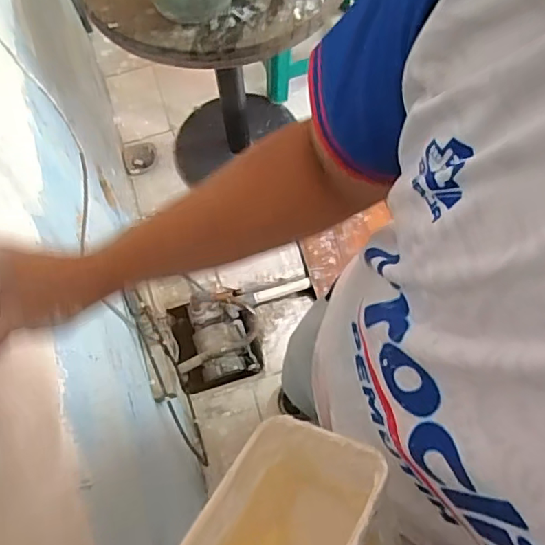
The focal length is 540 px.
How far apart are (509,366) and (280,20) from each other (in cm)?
95.6

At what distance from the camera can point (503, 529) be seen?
12.05 inches

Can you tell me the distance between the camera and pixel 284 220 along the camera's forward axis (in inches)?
18.31

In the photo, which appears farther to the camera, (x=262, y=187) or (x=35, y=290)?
(x=262, y=187)

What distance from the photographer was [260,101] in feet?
6.124

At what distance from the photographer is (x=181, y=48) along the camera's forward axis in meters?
1.023

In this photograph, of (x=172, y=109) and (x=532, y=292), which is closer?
(x=532, y=292)

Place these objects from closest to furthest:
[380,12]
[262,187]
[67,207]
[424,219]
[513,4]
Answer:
[513,4] < [424,219] < [380,12] < [262,187] < [67,207]

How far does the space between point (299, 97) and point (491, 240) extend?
68.71 inches

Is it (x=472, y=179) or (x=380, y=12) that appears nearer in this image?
(x=472, y=179)

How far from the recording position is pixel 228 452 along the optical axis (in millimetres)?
1469

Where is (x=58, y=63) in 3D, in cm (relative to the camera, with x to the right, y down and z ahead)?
(-63.7, -62.2, 159.9)

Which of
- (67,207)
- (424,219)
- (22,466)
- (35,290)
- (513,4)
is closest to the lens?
(513,4)

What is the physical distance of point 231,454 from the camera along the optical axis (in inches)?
57.70

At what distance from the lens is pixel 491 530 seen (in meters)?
0.323

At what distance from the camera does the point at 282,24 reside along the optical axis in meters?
1.037

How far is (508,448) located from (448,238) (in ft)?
0.373

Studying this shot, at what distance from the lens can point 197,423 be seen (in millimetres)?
1485

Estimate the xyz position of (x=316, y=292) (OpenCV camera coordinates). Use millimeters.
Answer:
(132, 59, 1633)

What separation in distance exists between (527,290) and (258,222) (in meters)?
0.270

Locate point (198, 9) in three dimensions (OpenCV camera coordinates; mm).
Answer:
(-138, -491, 1003)

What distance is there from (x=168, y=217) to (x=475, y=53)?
0.284 metres

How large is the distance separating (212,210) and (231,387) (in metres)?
1.105
